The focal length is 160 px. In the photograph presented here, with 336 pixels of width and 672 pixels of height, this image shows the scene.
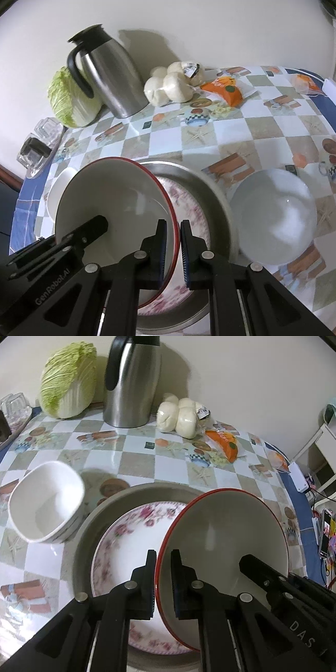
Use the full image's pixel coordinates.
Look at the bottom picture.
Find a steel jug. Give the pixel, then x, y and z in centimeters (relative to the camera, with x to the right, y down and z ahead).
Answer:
[132, 382], at (-7.0, -25.6, 25.5)

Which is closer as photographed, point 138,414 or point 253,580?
point 253,580

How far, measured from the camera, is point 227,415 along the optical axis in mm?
460

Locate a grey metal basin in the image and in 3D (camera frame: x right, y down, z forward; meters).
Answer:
(137, 494), at (-0.037, -0.013, 0.194)

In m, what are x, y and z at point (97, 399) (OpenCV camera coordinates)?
(-0.214, -0.329, 0.377)

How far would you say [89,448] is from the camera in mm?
281

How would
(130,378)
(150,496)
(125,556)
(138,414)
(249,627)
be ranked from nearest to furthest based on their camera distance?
(249,627), (125,556), (150,496), (130,378), (138,414)

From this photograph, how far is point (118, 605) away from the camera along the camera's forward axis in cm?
5.8

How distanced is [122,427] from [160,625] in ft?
1.29

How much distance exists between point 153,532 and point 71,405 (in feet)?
1.16

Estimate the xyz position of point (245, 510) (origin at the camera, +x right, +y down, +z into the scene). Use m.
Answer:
(0.066, 0.005, 0.123)

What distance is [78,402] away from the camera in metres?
0.28

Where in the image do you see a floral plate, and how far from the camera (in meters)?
[132, 543], 0.184 meters

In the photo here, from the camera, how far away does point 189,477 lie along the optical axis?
1.007ft

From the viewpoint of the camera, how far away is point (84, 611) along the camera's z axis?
0.05m

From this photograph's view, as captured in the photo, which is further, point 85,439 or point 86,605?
point 85,439

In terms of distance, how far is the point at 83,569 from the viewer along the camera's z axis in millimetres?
133

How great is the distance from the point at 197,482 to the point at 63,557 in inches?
10.57

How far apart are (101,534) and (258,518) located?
0.513ft

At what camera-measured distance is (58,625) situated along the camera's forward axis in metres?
0.04

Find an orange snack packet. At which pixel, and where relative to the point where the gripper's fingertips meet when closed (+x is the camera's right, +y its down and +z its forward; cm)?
(225,444), offset (14.8, -19.0, 22.8)

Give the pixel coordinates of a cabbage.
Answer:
(68, 380)

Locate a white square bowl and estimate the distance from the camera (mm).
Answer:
(47, 501), 205 mm
